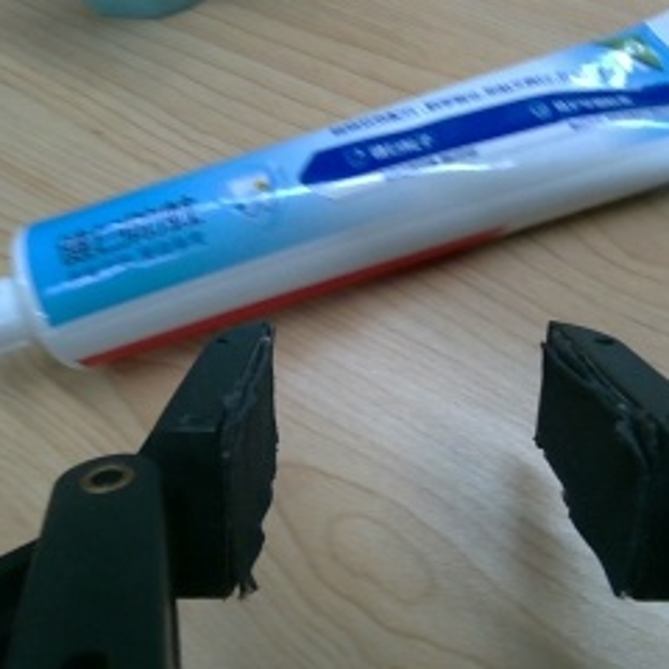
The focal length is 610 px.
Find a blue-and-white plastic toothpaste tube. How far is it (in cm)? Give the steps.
Position in the image: (352, 196)
Edges: (337, 127), (382, 271)
Span in the image = √((382 - 337)² + (271 - 127)²) = 151 px
Real span ≈ 3.6 cm
Distance from the camera = focal length × real span / span in the image = 610 × 3.6 / 151 = 14.5 cm
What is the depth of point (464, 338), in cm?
15.0
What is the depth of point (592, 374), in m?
0.085
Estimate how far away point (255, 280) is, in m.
0.142
